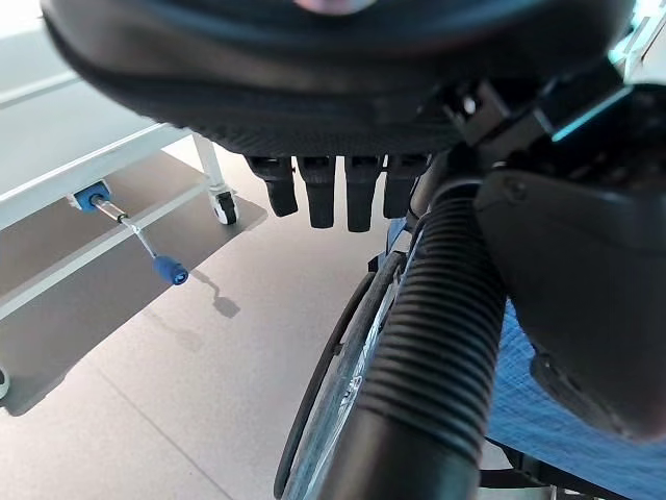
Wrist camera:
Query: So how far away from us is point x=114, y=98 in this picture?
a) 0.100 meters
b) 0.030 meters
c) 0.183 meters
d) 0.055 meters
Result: d
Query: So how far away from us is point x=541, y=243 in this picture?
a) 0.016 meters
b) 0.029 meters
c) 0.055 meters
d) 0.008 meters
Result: c
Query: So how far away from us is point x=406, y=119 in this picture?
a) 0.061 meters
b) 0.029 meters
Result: a
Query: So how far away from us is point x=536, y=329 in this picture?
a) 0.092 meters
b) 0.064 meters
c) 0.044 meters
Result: b
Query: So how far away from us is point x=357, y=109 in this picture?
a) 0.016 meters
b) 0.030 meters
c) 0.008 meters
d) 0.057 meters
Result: d
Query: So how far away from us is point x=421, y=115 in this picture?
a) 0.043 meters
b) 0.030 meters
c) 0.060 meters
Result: c
